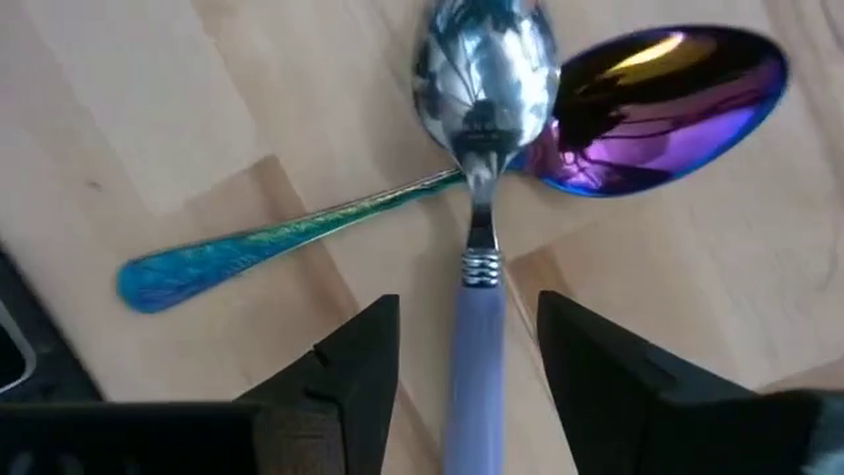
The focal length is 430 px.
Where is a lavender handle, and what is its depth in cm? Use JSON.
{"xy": [476, 411], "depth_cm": 11.5}
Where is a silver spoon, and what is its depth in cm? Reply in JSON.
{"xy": [484, 81], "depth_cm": 9.4}
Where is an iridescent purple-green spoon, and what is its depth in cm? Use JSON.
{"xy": [673, 90], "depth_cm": 9.2}
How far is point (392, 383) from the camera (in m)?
0.092
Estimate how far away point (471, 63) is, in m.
0.094
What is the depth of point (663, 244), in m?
0.111
